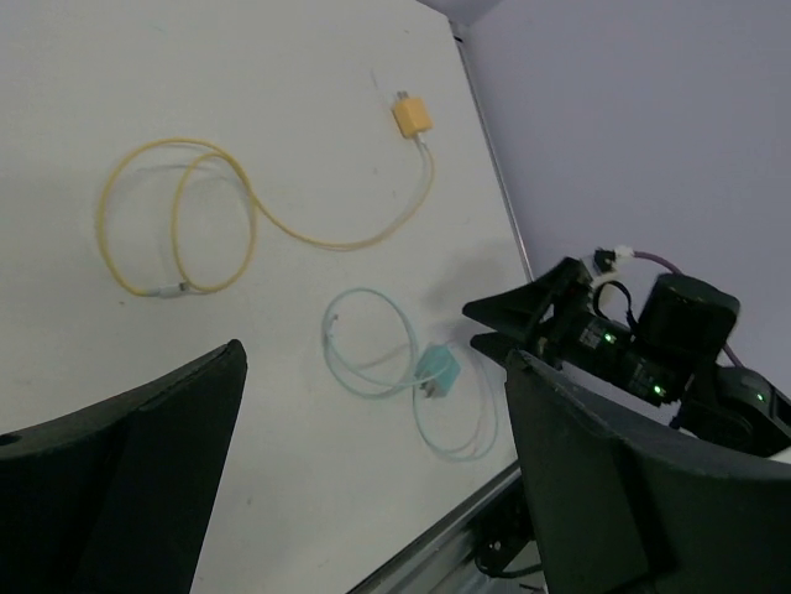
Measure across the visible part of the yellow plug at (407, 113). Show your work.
Real size ≈ 4.3 cm
Edge pixels: (395, 119), (424, 106)
Size in pixels = √((424 - 395)² + (119 - 106)²) = 32 px
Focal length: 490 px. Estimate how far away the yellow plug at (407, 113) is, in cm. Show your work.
Depth = focal length · real size / size in pixels = 490 · 4.3 / 32 = 65.8 cm
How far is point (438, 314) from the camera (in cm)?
60.3
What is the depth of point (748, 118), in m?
0.628
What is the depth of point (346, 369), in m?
0.481
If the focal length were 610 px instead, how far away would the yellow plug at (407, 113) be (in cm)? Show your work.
Depth = focal length · real size / size in pixels = 610 · 4.3 / 32 = 82.0 cm
